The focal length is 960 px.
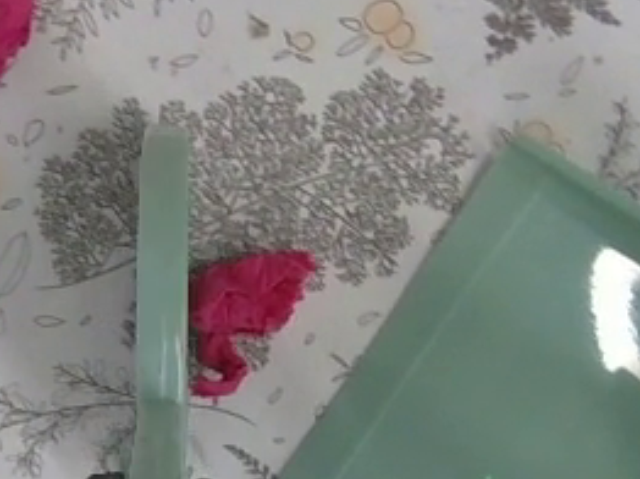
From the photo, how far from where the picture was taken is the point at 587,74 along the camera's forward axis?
0.313 meters

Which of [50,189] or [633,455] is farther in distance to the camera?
[633,455]

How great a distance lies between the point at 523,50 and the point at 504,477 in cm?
13.2

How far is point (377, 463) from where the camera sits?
12.09 inches

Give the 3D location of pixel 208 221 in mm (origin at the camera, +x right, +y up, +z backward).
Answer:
(-34, 5, -293)

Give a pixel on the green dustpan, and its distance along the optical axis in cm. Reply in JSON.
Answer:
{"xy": [575, 426], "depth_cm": 31.2}

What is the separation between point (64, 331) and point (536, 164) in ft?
0.501

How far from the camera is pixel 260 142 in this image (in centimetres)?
29.4

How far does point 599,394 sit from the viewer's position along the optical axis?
1.025 ft

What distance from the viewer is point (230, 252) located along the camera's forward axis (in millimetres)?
295

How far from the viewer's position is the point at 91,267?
0.287 m

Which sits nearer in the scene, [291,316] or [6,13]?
[6,13]

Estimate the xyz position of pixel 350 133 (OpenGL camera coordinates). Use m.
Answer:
(0.008, 0.031, -0.300)

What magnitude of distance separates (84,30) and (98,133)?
0.029m

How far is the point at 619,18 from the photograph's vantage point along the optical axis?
313 mm

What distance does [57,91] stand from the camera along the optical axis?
281mm

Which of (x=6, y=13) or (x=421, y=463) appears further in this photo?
(x=421, y=463)
